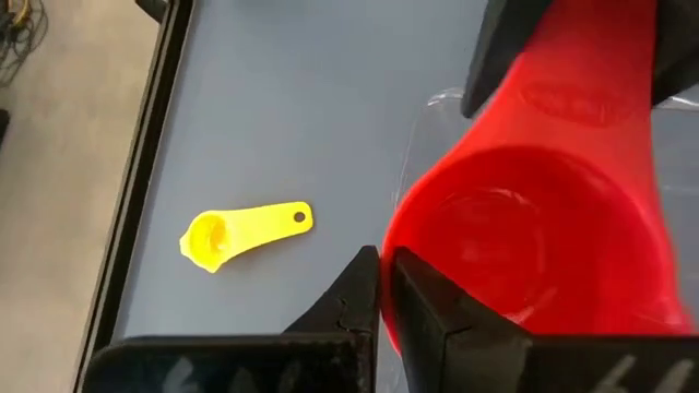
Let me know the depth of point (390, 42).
Point (390, 42) sits about 0.34 metres away.

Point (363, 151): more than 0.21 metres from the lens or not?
yes

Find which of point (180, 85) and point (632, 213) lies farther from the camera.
Point (180, 85), I'd say.

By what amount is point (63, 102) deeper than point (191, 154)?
Just about 1.51 metres.

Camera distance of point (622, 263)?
Estimated at 0.10 metres.

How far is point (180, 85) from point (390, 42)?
0.25 metres

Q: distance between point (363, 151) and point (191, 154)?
Roughly 0.20 metres in a straight line.

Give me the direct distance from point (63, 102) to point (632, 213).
About 2.51 metres.

